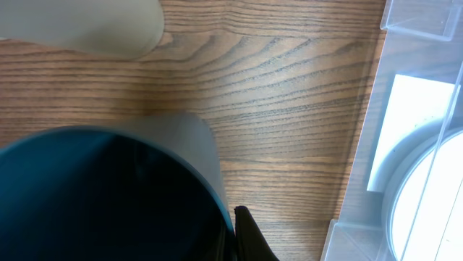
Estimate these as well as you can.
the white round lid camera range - 23.7 centimetres
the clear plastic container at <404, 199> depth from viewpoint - 23.8 centimetres
